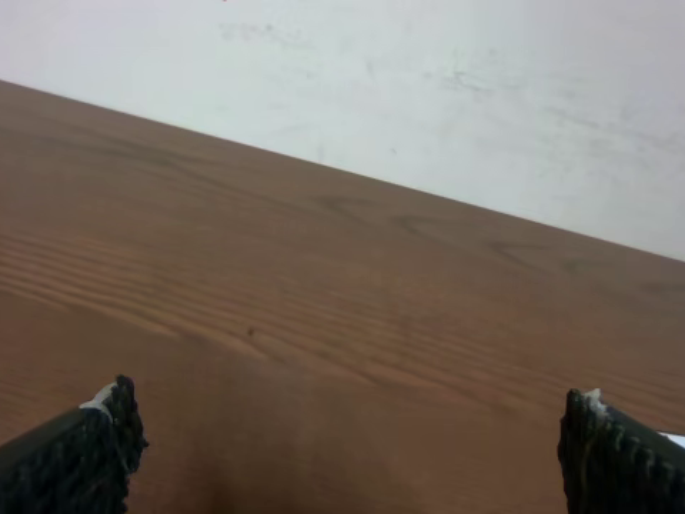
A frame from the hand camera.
Tell me the distance from the camera to the white wall located at (467, 86). Reply in plain English.
Answer: Depth: 0.541m.
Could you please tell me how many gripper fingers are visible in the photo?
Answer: Two gripper fingers are visible.
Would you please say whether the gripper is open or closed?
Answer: The gripper is open.
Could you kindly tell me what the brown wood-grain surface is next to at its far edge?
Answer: It is next to a white, slightly marked surface that looks like a wall.
